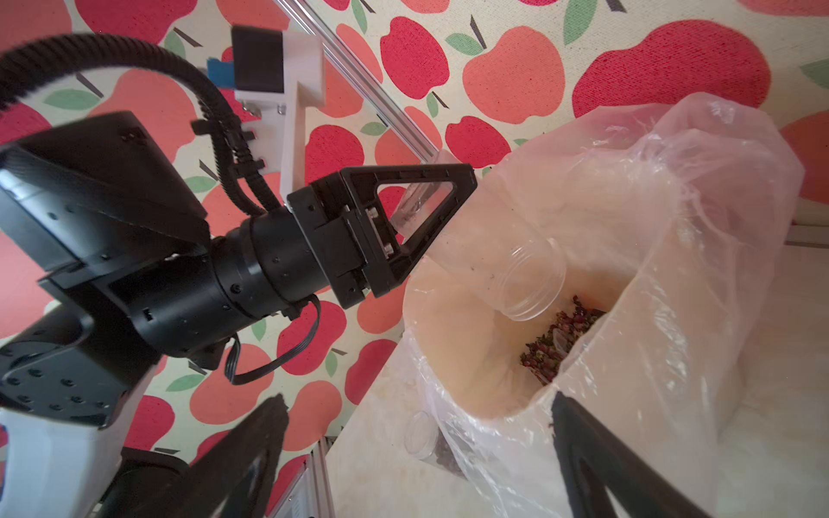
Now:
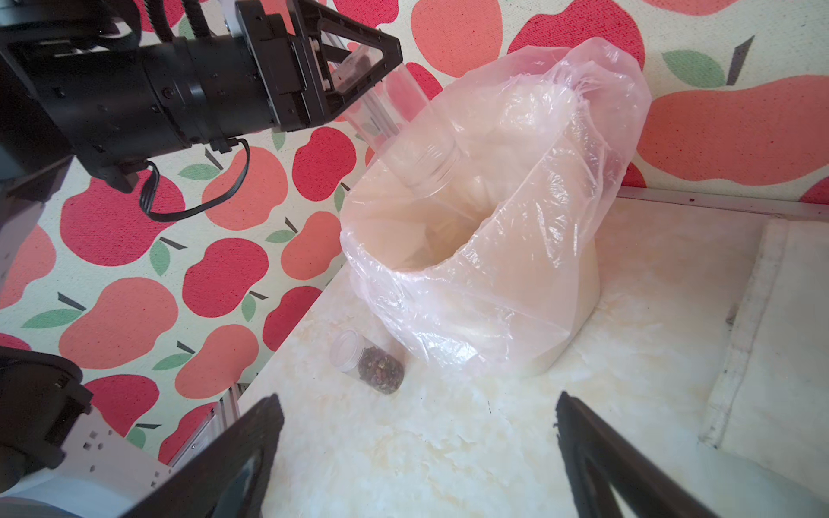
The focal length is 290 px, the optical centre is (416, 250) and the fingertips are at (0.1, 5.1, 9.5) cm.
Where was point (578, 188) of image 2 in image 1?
[700, 322]
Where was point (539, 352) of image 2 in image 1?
out of view
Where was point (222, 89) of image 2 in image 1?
[285, 270]
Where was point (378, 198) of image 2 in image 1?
[440, 284]
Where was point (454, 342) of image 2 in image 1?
[536, 504]
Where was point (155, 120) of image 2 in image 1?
[227, 314]
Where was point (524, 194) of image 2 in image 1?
[618, 330]
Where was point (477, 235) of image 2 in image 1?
[557, 383]
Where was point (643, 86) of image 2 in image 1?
[783, 153]
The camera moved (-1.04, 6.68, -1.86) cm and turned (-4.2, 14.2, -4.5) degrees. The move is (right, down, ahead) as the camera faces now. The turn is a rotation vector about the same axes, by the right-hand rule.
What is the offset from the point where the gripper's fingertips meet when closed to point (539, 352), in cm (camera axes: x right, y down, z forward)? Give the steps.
Match in image 1: out of view, so can't triangulate
Depth by eye ≈ 19.5 cm
Right of the camera ≈ 8.2 cm
Down from the camera ≈ 6.4 cm
Offset = (right, down, depth) − fingertips = (8.2, 6.4, 19.5) − (0.1, 5.1, 9.5) = (8.1, 1.3, 10.0) cm
Between the fingers? no
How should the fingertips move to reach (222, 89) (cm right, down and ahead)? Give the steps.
Match in image 1: (285, 270)
Lens distortion: small, but non-square pixels can throw off triangulation
Depth by eye ≈ 15.7 cm
Right of the camera ≈ -10.5 cm
Down from the camera ≈ -8.1 cm
Offset = (right, down, depth) − fingertips = (-10.5, -8.1, 15.7) − (0.1, 5.1, 9.5) = (-10.6, -13.2, 6.2) cm
Between the fingers? no
